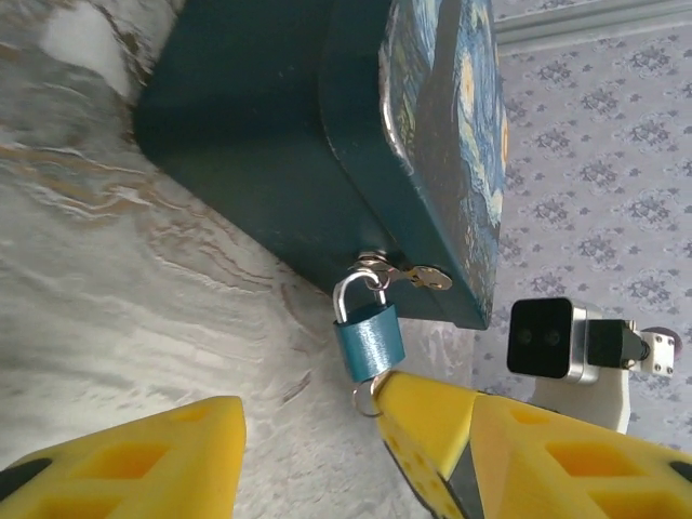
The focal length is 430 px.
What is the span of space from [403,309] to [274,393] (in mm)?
72

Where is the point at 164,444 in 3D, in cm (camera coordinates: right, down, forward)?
(-3.1, 3.1, 7.0)

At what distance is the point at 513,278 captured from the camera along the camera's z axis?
669 mm

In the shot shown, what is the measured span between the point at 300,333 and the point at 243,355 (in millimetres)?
38

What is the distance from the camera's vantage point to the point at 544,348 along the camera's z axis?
0.217 meters

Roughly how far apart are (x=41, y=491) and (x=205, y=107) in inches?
3.19

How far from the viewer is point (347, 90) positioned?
0.271ft

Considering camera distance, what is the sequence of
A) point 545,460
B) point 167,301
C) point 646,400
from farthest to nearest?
1. point 646,400
2. point 167,301
3. point 545,460

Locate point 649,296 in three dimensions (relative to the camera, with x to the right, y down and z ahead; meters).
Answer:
(0.419, 0.052, 0.590)

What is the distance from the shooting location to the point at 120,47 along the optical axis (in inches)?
4.34

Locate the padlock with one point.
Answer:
(370, 340)

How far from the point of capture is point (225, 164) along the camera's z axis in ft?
0.359

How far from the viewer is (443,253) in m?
0.132

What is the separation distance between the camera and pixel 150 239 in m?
0.121

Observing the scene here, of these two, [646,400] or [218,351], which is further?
[646,400]

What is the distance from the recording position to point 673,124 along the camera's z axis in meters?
0.608

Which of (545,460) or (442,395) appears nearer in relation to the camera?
(545,460)

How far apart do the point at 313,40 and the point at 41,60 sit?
0.201 ft
